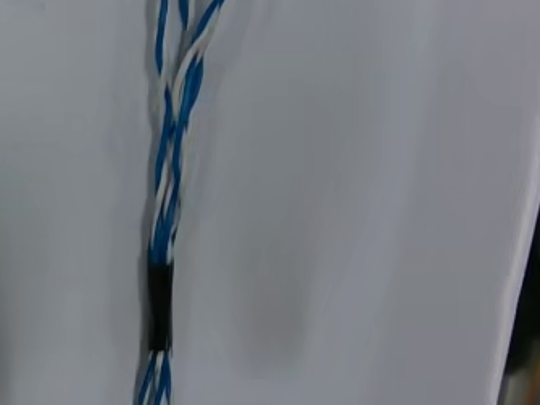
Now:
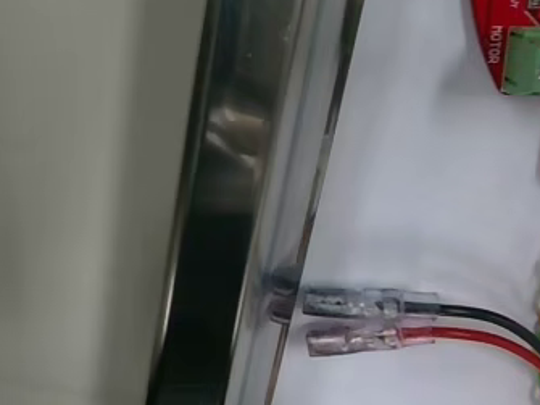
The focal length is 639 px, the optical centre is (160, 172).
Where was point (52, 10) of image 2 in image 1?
out of view
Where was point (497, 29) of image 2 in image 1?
out of view
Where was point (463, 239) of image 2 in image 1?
out of view
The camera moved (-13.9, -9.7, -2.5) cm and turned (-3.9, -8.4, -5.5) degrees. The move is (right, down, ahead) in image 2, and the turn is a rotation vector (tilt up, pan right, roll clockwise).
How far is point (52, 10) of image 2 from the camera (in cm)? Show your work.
Match in image 1: out of view, so can't triangulate
Depth by eye ≈ 10.5 cm
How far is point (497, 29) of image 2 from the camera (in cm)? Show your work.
Match in image 1: out of view, so can't triangulate
Depth by eye ≈ 10.0 cm
